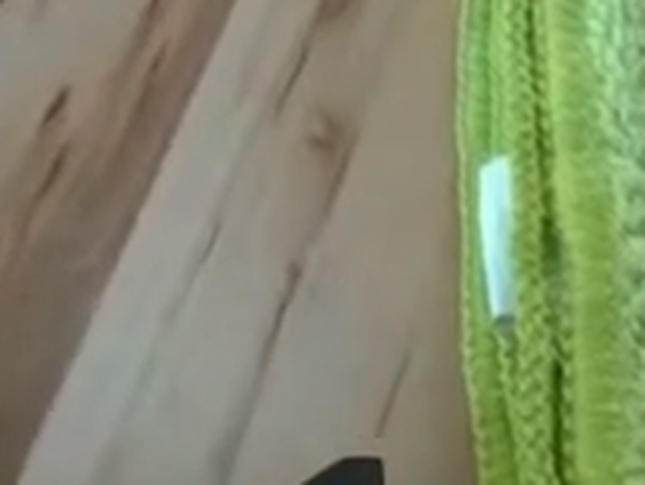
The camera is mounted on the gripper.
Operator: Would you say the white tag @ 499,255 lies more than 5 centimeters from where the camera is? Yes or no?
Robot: yes
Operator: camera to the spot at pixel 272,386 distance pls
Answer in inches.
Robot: I'd estimate 4.4 inches.
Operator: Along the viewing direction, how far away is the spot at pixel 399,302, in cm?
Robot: It's about 12.0 centimeters away.
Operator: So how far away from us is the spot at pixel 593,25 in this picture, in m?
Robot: About 0.130 meters from the camera.
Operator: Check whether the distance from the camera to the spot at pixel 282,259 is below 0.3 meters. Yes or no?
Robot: yes
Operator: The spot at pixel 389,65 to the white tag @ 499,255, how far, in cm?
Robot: 2.8 centimeters or so.
